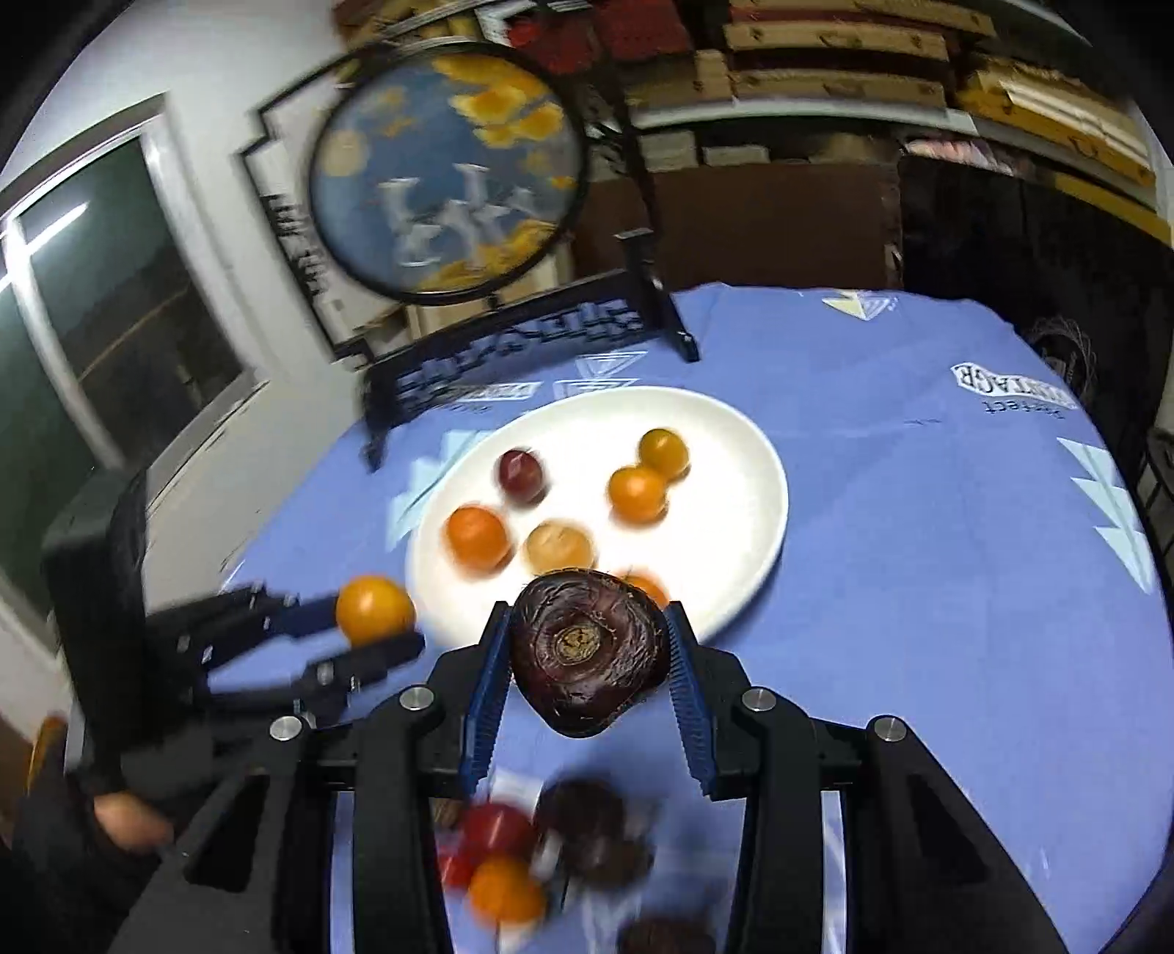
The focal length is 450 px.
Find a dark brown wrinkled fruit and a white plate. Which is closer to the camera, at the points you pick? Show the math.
Dark brown wrinkled fruit: at (588, 641), depth ≈ 10.5 cm
White plate: at (715, 544), depth ≈ 27.5 cm
Compare the depths: 10.5 < 27.5
Closer to the camera: dark brown wrinkled fruit
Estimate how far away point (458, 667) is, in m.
0.088
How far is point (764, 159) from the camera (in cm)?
82.0
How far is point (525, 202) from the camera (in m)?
0.392
